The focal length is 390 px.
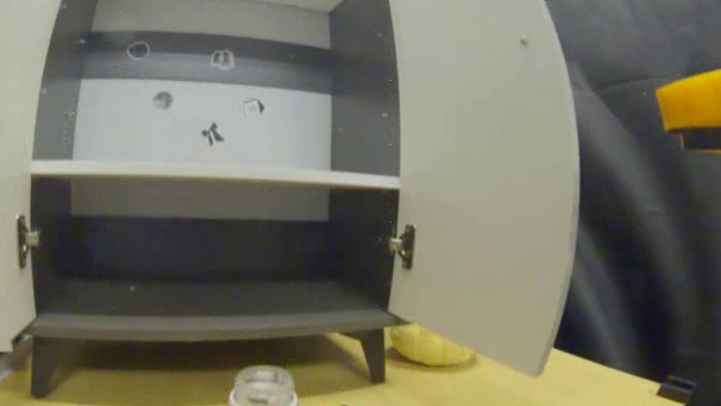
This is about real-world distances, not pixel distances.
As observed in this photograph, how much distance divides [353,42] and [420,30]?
0.329ft

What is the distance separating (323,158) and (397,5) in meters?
0.200

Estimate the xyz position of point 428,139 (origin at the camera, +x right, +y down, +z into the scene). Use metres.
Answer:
(0.053, -0.052, 0.277)

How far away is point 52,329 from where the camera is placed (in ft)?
0.571

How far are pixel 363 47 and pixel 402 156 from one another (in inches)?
5.17

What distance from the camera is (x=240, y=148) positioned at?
35.9cm

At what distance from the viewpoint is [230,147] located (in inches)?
13.92

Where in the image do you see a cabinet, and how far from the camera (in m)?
(212, 151), 0.344 m

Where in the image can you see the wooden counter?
(515,395)

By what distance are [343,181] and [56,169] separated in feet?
0.654

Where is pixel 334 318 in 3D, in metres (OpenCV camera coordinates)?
(-0.016, 0.099, 0.280)

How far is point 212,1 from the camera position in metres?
0.328

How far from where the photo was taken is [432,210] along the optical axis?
27.5 centimetres

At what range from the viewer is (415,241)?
0.287m

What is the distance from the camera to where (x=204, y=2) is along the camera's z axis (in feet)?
1.068

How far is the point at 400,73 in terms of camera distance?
0.298 metres
